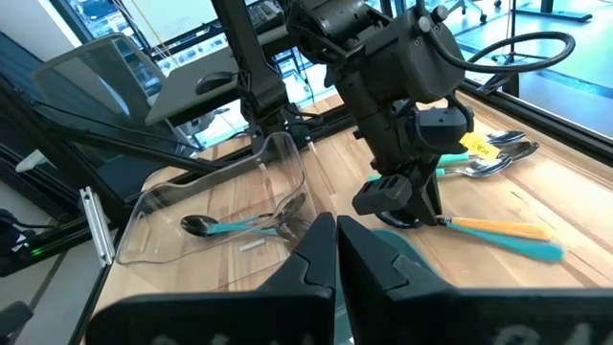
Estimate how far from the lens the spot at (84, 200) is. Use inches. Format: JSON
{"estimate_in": 22.6}
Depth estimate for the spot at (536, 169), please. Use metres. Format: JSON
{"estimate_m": 0.400}
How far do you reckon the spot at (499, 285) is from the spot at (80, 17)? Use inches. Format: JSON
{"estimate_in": 142.3}
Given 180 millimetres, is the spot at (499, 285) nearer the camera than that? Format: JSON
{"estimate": false}
